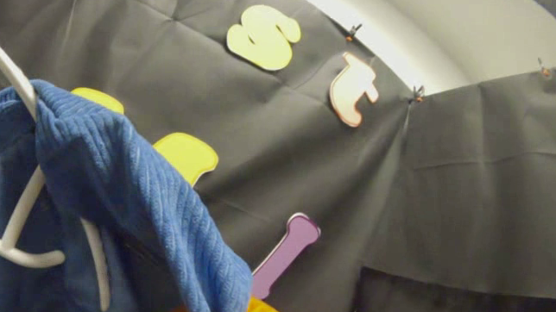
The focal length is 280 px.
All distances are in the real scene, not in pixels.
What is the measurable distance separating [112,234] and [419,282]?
0.649 m

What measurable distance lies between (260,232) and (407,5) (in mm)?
2222

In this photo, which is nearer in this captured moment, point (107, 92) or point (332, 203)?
point (107, 92)

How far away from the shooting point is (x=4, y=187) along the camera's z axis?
0.323ft

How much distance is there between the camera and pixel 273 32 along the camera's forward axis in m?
0.722

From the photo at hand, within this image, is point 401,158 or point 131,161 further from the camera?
point 401,158

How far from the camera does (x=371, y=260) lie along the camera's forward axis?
2.340 ft

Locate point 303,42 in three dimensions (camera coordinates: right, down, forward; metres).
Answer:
(0.092, -0.391, 0.782)

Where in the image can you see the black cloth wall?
[489, 193]

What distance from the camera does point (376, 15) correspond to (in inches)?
61.95

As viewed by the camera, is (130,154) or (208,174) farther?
(208,174)

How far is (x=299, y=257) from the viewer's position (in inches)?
25.99

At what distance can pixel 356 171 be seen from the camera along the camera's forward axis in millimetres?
799

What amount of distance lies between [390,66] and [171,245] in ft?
3.979

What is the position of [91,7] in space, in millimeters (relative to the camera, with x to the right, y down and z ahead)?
(-402, -420, 450)

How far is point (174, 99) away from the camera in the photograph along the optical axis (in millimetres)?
537

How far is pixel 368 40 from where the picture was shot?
103.6 cm

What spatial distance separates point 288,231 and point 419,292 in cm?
37.1
